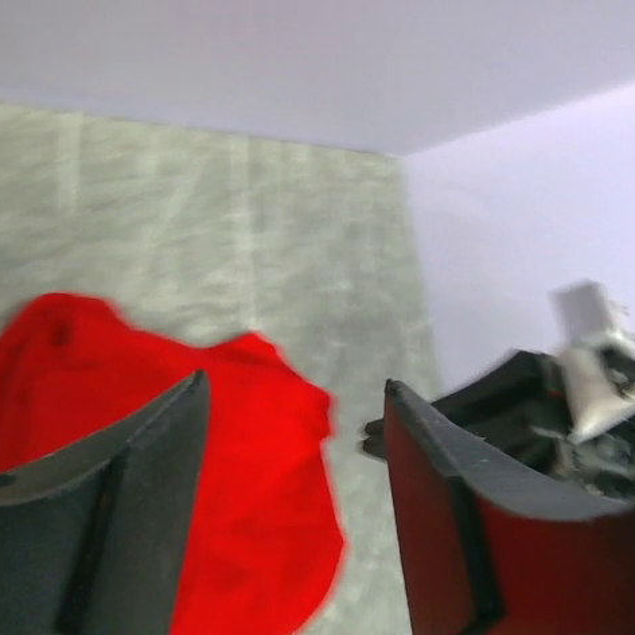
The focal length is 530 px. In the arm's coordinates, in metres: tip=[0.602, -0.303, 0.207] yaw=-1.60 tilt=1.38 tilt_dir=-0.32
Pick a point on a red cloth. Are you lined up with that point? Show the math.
Red cloth: at (69, 369)
Spot straight below the gripper: (7, 428)
Error right in the picture: about 0.020 m
Error up in the picture: about 0.031 m
Picture right, in the arm's axes = (cos(yaw), sin(yaw)) = (cos(-1.60), sin(-1.60)) = (-0.029, -1.000)
Picture up, in the arm's axes = (-sin(yaw), cos(yaw)) = (1.000, -0.029)
Move = error right * picture right + error up * picture up = 0.020 * (-0.029, -1.000) + 0.031 * (1.000, -0.029) = (0.030, -0.021) m
Target = tip + move = (0.602, -0.303) + (0.030, -0.021) = (0.632, -0.324) m
Distance to move = sqrt(0.030^2 + (-0.021)^2) = 0.037 m
Lined up (within 0.02 m)? 0.037 >= 0.02, so no
